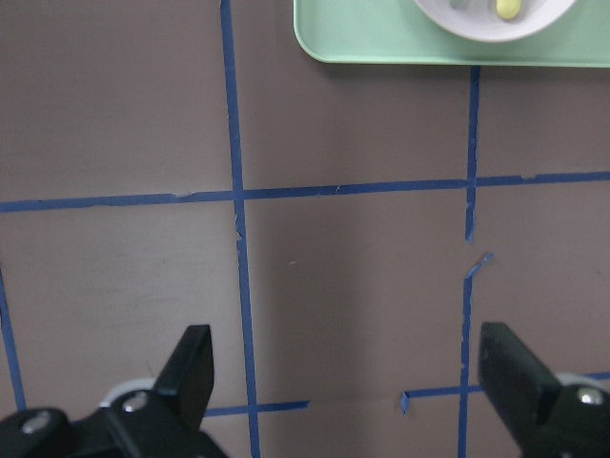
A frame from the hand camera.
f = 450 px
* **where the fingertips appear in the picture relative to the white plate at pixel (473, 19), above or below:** below
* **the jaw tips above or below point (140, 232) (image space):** below
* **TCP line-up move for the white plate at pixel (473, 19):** right 0.136m, then up 0.179m
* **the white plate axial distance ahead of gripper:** 0.316m
